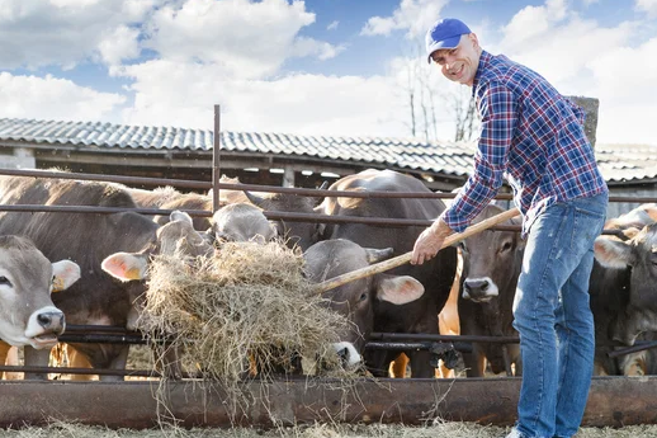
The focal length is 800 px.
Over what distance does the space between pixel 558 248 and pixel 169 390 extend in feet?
7.04

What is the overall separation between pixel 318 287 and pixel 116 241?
2.04m

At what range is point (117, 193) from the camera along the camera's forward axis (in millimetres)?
6123

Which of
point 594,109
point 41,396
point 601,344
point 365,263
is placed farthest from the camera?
point 594,109

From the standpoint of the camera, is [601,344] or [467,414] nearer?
[467,414]

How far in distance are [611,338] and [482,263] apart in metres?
1.23

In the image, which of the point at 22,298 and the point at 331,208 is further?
the point at 331,208

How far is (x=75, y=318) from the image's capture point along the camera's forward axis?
5.72 metres

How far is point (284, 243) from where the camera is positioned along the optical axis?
4611 mm

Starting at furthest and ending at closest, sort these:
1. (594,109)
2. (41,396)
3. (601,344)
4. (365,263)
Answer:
(594,109) > (601,344) > (365,263) > (41,396)

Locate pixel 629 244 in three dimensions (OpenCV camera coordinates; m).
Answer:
(2.19, 0.18, 5.83)

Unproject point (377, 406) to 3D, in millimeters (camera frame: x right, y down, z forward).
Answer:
(268, 1032, 4396)

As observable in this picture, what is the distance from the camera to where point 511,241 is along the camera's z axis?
604 cm

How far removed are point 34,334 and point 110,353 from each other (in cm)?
136

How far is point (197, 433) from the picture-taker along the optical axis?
4.19 meters

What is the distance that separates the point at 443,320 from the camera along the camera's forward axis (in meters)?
7.67

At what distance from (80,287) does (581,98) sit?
201 inches

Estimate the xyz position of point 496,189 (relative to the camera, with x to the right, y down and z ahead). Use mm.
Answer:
(823, -143, 3921)

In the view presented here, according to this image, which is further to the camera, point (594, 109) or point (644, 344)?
point (594, 109)

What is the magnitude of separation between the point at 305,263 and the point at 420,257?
30.6 inches

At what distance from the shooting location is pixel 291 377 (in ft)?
14.1

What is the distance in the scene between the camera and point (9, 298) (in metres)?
4.89

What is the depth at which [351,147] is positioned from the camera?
593 inches
